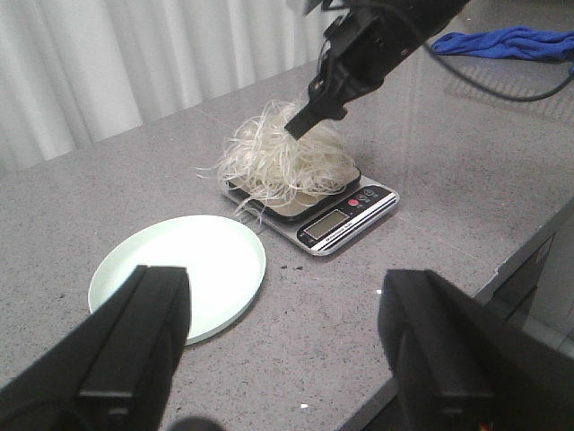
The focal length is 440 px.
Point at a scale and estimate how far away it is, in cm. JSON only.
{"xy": [321, 224], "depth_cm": 50.1}
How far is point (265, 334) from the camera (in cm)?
40.9
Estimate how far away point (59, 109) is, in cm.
73.5
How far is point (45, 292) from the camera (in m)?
0.482
